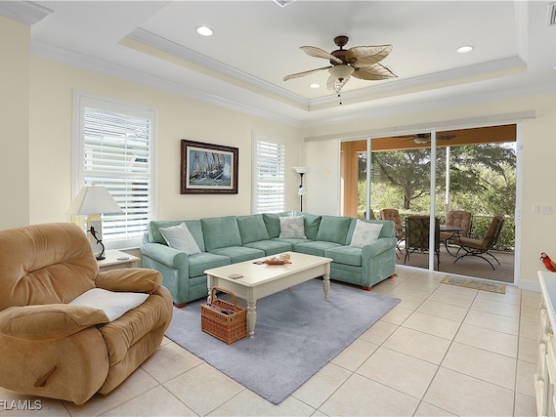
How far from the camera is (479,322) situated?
3158mm

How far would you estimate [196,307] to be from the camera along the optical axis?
360 centimetres

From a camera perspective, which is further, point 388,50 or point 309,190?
point 309,190

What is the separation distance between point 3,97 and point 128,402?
244 centimetres

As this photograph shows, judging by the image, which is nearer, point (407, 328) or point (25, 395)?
point (25, 395)

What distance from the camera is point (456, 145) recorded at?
487cm

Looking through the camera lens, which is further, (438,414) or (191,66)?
(191,66)

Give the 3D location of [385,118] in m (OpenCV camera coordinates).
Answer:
(1.87, -1.56, 5.47)

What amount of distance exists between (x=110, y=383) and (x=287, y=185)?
15.7 feet

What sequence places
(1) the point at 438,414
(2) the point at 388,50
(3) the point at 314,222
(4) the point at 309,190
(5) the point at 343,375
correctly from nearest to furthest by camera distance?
(1) the point at 438,414 → (5) the point at 343,375 → (2) the point at 388,50 → (3) the point at 314,222 → (4) the point at 309,190

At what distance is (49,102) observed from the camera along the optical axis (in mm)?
3318

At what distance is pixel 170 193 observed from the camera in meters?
4.43

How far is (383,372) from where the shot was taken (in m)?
2.31

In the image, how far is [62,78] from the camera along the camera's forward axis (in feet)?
11.1

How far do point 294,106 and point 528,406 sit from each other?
4795mm

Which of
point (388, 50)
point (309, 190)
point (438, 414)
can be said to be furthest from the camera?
point (309, 190)

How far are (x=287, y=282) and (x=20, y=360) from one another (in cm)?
209

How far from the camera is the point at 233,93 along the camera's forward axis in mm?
4725

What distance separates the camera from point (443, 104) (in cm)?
483

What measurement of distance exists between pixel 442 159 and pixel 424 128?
573 mm

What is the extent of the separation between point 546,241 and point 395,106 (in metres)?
2.89

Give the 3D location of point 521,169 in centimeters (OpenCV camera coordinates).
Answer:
(332, -53, 423)

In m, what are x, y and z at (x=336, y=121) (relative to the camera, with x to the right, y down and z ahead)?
(1.13, -1.67, 6.09)
